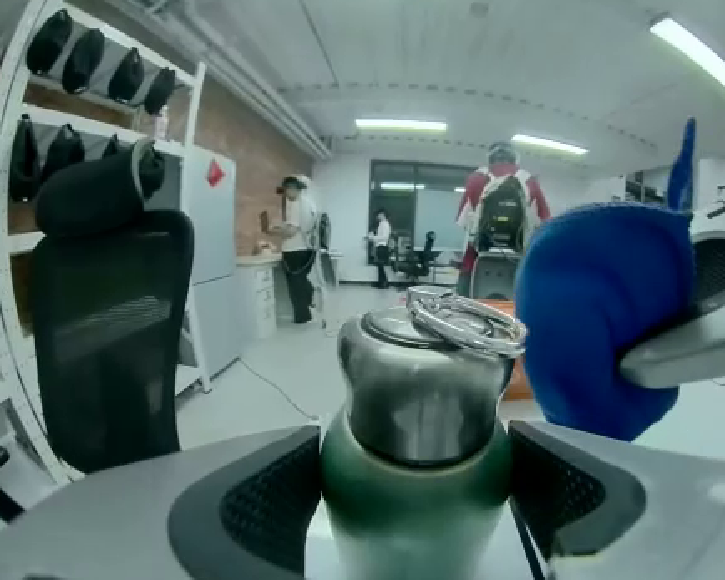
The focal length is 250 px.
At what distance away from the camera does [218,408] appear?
1401 mm

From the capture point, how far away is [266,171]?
10.817 ft

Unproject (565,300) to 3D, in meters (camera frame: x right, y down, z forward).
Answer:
(0.094, 0.004, 0.094)

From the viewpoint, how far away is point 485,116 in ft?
9.94

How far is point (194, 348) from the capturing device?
143.2 cm

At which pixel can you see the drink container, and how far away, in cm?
[416, 452], 6.6 cm

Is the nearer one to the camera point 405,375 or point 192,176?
point 405,375

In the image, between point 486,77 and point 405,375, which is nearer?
point 405,375

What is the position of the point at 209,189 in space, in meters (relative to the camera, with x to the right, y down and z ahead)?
(-1.013, -0.644, 1.545)

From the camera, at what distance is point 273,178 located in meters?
3.49

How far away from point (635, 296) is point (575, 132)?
4.49 m

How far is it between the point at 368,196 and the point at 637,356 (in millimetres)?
5030

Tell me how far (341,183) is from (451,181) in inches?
83.88

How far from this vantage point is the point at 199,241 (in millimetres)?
1509

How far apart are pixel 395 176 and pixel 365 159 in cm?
66.5

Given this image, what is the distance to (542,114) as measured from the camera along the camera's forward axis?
247.9 cm

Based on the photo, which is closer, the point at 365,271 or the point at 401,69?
the point at 401,69

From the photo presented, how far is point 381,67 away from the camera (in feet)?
7.79
